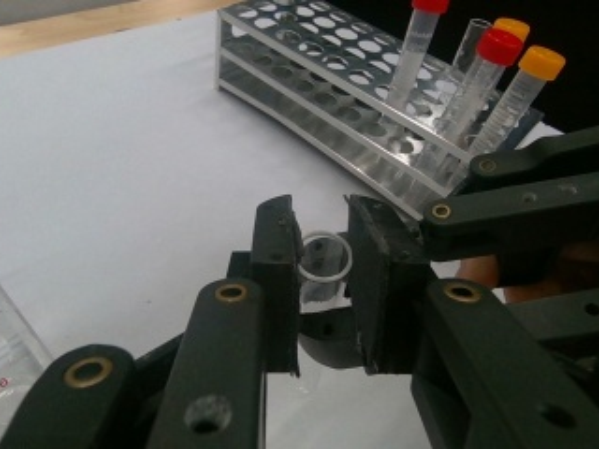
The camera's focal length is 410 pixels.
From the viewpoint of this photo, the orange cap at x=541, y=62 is 22.4 cm away.
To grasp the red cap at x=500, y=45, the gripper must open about 2.1 cm.
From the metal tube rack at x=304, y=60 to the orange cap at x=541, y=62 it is 15.0 cm.
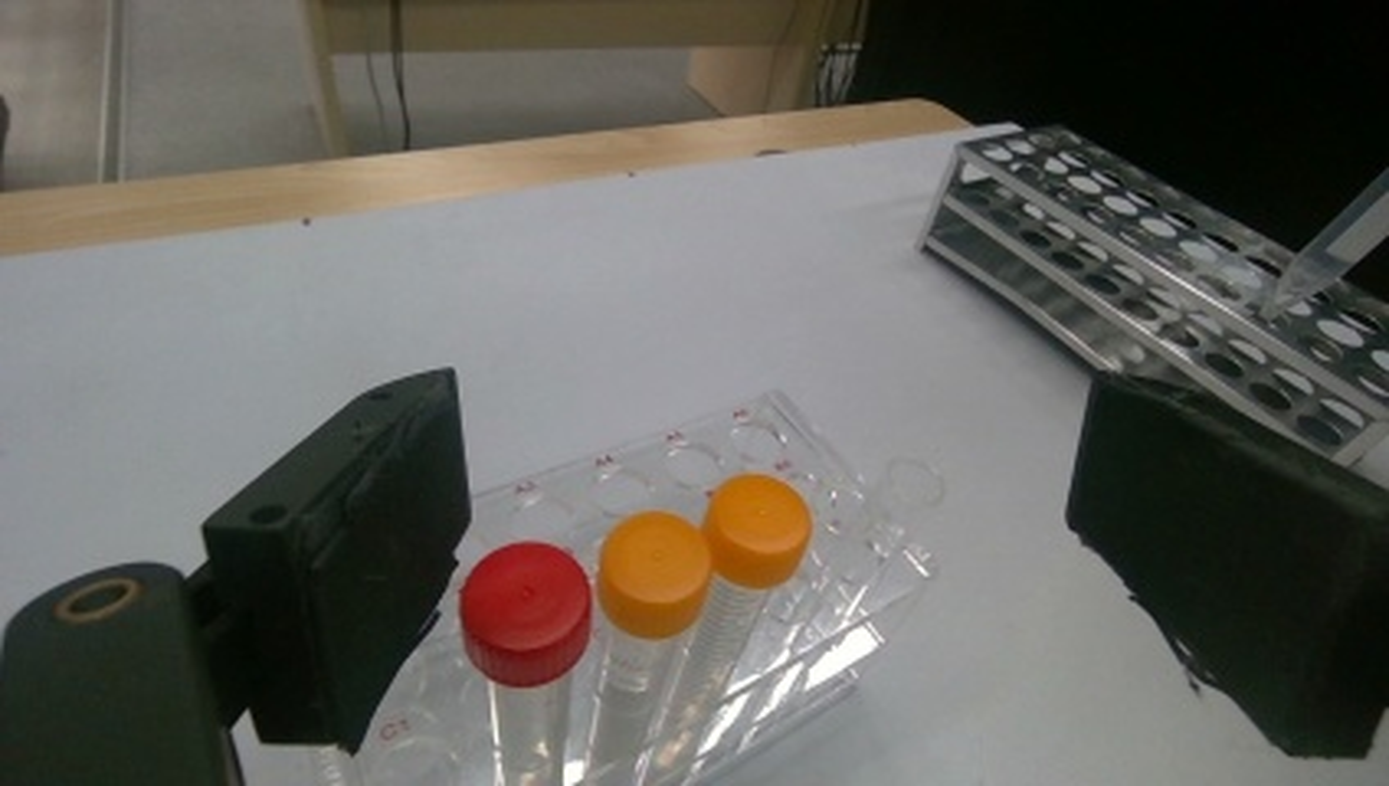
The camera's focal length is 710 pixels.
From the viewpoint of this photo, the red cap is 11.2 cm away.
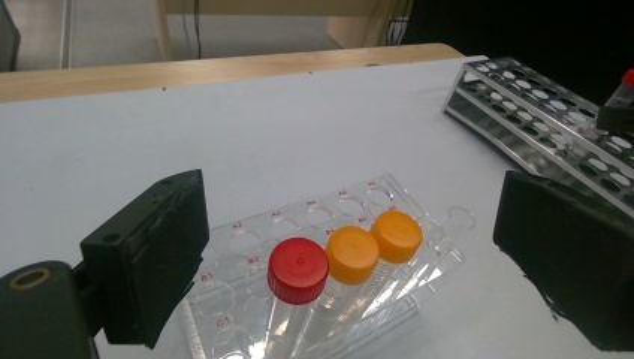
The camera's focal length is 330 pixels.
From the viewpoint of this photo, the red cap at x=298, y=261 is 11.0 cm away.
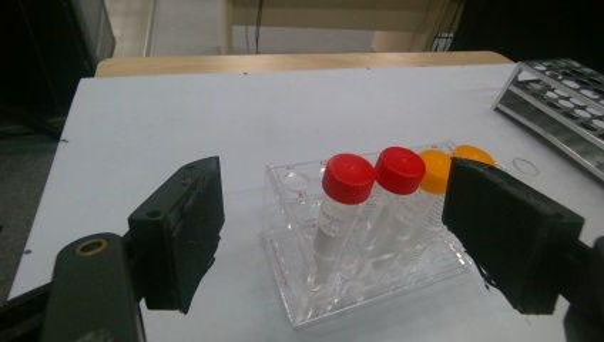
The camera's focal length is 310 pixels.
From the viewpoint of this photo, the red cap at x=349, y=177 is 12.4 cm away.
